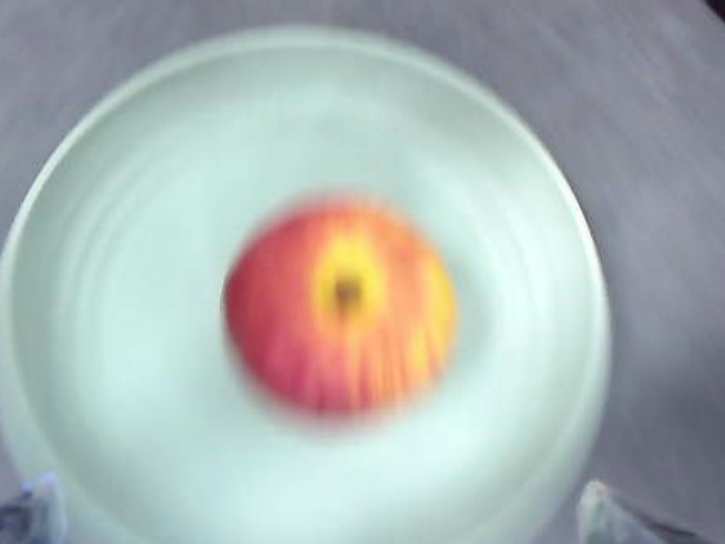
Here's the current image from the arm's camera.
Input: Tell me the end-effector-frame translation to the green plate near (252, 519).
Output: 1.0 inches to the left, 3.0 inches down and 4.3 inches forward.
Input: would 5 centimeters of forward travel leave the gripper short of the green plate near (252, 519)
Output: Yep.
